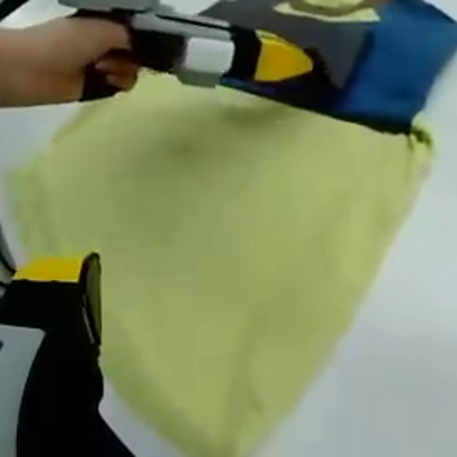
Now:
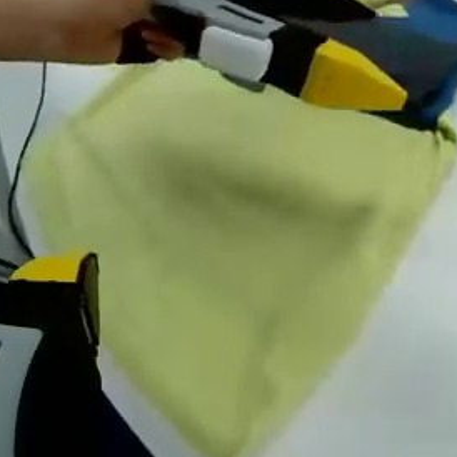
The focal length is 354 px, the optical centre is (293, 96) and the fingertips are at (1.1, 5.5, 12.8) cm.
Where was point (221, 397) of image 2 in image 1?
[212, 399]
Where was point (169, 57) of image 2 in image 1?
[130, 83]
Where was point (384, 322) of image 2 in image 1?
[371, 322]
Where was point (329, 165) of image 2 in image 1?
[304, 172]
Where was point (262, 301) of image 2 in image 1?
[249, 304]
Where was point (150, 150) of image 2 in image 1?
[130, 165]
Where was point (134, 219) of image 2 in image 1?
[117, 231]
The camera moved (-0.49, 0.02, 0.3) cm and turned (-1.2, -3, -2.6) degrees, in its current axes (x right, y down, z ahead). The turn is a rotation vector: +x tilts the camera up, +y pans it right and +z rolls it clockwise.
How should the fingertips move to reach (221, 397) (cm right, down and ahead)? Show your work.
In image 1: (212, 399)
Lens distortion: too large to triangulate
Depth ≈ 12.3 cm
Right of the camera ≈ -3.5 cm
Down from the camera ≈ 14.6 cm
From the fingertips = (right, down, depth) - fingertips = (-3.5, 14.6, 12.3) - (1.1, 5.5, 12.8) = (-4.6, 9.1, -0.5) cm
Between the fingers? no
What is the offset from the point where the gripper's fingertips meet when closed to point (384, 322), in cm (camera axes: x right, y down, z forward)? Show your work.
In image 1: (371, 322)
Lens distortion: too large to triangulate
Depth ≈ 14.1 cm
Right of the camera ≈ 4.4 cm
Down from the camera ≈ 10.9 cm
From the fingertips = (right, down, depth) - fingertips = (4.4, 10.9, 14.1) - (1.1, 5.5, 12.8) = (3.3, 5.4, 1.3) cm
Between the fingers? no
